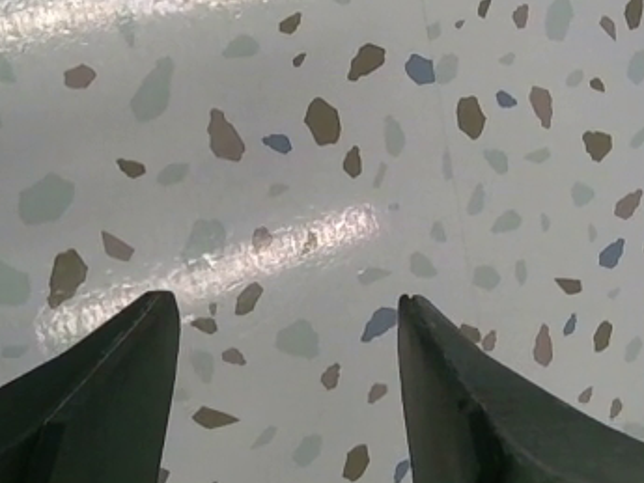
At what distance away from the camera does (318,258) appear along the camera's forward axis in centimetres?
29.2

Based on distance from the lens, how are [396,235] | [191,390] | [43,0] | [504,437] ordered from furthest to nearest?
[396,235], [191,390], [43,0], [504,437]

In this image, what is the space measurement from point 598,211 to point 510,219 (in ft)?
0.182

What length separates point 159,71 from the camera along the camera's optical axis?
252mm

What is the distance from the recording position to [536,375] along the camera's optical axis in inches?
13.98

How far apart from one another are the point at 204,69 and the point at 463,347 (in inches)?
7.05

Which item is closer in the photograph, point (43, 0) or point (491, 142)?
point (43, 0)

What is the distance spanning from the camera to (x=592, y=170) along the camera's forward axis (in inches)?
13.75

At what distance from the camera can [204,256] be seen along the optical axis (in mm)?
271

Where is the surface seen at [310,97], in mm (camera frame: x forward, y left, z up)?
(279, 4, 56)

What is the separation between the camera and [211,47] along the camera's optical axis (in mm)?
258

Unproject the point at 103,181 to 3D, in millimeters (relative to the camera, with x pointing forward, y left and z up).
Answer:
(250, 75, 21)

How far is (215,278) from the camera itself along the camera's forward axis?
0.275 meters

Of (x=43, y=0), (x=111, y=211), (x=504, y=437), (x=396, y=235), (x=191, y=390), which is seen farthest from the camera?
(x=396, y=235)

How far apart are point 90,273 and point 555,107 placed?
217mm

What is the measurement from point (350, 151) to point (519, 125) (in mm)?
88

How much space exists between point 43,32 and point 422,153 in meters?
0.155

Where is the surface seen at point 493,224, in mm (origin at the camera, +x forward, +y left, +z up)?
(328, -77, 8)

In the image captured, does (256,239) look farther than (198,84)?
Yes

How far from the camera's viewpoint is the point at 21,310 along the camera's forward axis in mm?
246

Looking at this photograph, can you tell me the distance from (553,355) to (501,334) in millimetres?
36

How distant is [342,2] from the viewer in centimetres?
27.7
